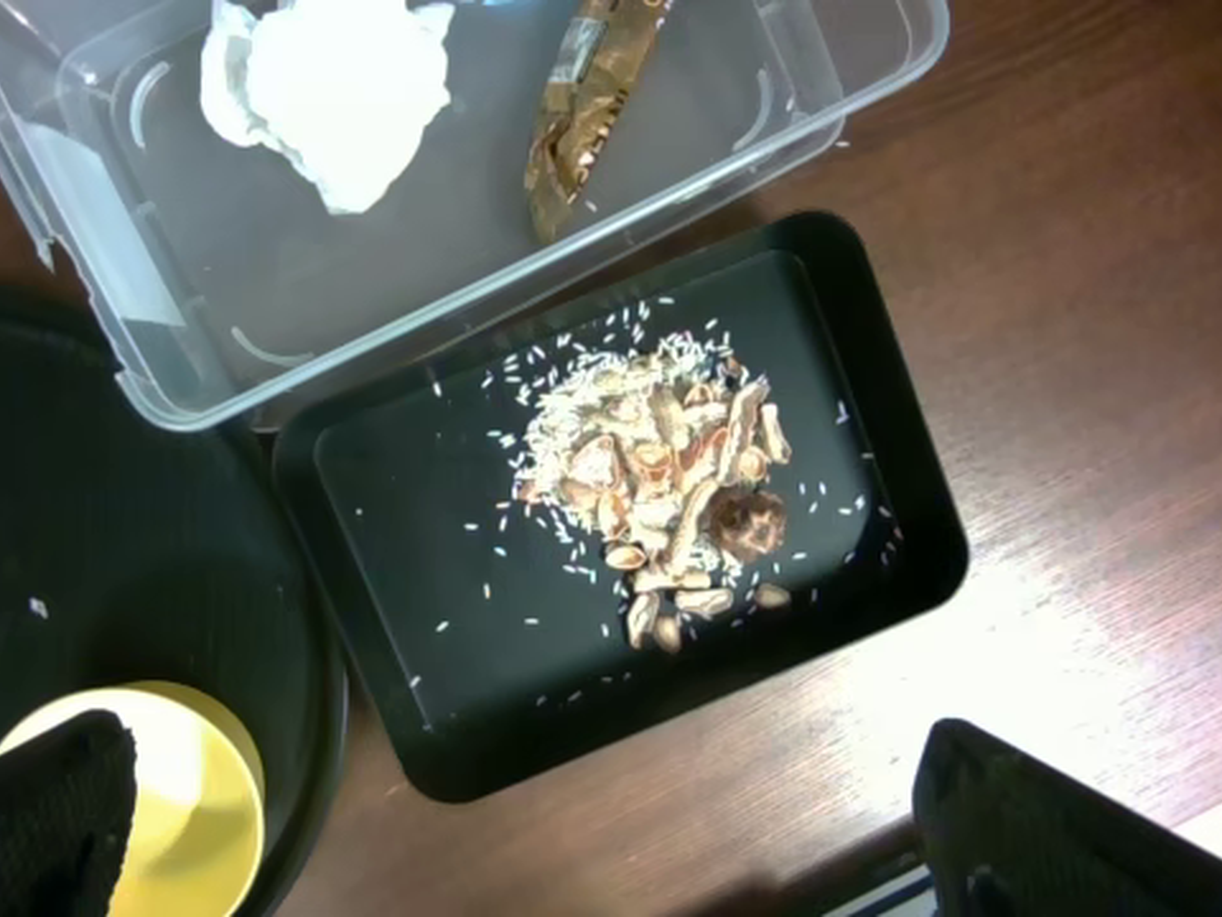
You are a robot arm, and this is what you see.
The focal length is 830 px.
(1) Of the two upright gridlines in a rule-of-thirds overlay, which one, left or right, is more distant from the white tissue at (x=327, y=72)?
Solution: Right.
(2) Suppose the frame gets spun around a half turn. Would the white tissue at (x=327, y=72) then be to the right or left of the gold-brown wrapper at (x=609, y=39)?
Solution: Right.
